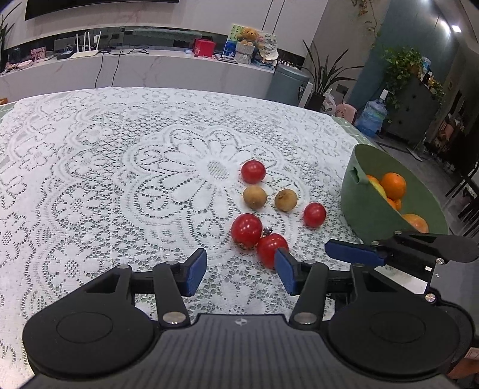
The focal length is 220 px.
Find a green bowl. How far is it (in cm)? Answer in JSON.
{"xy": [359, 206], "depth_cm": 24.4}
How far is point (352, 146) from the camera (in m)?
0.515
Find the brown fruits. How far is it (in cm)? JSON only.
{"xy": [254, 197], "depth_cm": 24.4}
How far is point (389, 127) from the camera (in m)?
2.211
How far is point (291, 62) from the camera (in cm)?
170.3
